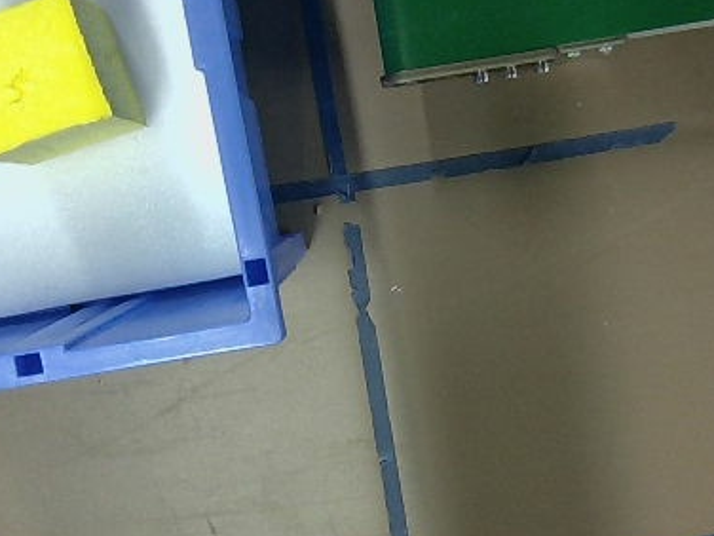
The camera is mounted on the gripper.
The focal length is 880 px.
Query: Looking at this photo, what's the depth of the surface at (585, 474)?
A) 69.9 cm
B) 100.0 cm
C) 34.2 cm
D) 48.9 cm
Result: D
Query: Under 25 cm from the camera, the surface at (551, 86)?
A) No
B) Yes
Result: A
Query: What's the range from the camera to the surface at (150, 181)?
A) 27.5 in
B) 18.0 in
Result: B
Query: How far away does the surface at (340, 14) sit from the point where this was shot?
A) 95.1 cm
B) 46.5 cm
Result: B
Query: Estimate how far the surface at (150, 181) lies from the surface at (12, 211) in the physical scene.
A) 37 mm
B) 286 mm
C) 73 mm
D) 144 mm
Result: C
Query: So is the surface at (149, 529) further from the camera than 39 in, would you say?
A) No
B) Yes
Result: A
